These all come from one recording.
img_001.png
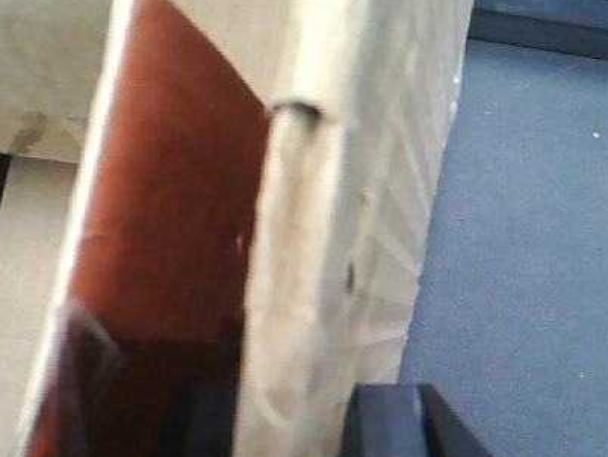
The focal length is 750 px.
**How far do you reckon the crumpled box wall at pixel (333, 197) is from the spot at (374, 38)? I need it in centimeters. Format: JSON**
{"estimate_cm": 2.1}

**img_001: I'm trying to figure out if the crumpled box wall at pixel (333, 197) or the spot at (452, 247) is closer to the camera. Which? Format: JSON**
{"estimate": "crumpled box wall at pixel (333, 197)"}

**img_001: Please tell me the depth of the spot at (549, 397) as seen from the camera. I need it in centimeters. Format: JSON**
{"estimate_cm": 56.8}

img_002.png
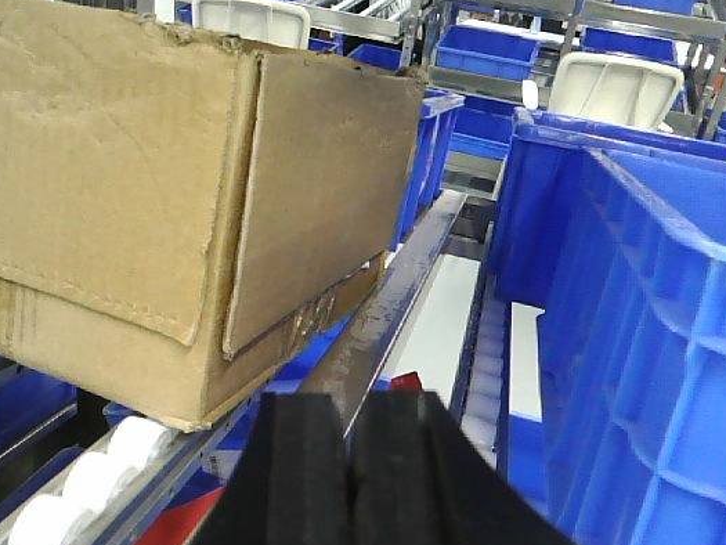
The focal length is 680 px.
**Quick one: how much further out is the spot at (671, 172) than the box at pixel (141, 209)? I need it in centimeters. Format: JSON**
{"estimate_cm": 26.1}

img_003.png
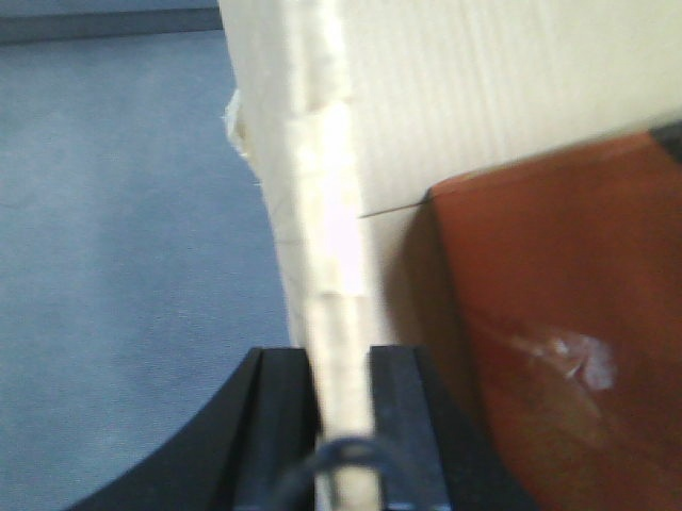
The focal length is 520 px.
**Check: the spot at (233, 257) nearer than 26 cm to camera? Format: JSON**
{"estimate": false}

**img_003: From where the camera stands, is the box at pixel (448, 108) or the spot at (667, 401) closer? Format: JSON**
{"estimate": "spot at (667, 401)"}

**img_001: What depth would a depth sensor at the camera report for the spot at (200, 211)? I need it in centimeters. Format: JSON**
{"estimate_cm": 13.4}

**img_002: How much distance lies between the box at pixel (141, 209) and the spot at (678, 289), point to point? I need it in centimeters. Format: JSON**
{"estimate_cm": 23.6}

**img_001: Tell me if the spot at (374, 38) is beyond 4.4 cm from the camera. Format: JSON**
{"estimate": true}

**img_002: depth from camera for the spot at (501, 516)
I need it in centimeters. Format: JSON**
{"estimate_cm": 8.1}

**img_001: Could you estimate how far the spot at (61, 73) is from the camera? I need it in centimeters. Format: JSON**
{"estimate_cm": 16.9}

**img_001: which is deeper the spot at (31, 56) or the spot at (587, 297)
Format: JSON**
{"estimate": "spot at (587, 297)"}

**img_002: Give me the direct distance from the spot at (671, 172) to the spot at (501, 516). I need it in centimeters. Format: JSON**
{"estimate_cm": 57.4}

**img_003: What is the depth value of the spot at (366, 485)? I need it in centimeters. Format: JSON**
{"estimate_cm": 9.1}

